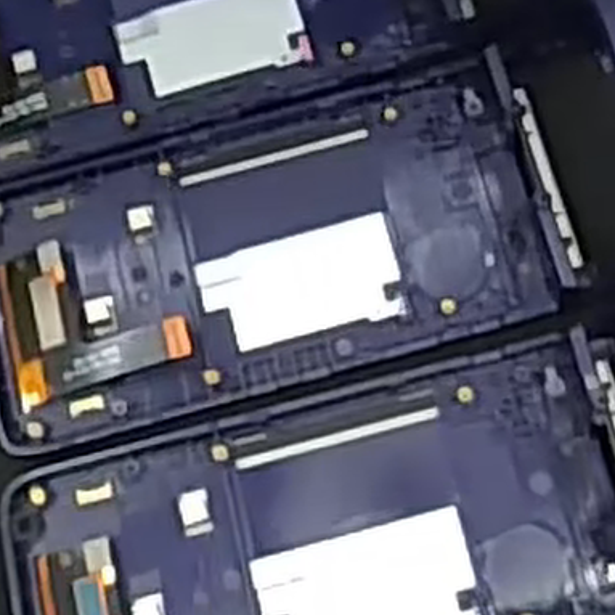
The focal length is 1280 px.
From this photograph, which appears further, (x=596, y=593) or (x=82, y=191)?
(x=82, y=191)

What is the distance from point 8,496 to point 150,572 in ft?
0.145

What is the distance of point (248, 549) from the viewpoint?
35.2 centimetres

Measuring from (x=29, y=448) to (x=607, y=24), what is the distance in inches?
7.70

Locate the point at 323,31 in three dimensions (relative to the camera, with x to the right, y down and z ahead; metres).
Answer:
(0.005, -0.085, 0.386)

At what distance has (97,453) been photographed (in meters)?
0.361

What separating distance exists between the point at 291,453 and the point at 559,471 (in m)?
0.073

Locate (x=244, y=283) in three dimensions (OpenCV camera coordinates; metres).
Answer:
(-0.018, -0.007, 0.373)

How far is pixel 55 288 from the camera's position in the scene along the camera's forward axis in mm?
373

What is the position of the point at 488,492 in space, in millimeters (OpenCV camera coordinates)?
(49, 50, 349)

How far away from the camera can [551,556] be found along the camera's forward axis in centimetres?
34.4

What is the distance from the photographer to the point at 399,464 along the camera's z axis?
1.163ft

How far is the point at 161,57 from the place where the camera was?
1.279 ft

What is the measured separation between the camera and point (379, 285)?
366mm

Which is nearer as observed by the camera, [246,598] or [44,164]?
[246,598]

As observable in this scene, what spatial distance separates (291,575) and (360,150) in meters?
0.122

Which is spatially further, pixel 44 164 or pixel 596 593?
pixel 44 164

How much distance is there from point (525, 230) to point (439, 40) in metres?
0.064

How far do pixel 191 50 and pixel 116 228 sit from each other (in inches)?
2.40

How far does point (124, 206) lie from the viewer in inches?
14.83

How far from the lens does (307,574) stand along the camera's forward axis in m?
0.349
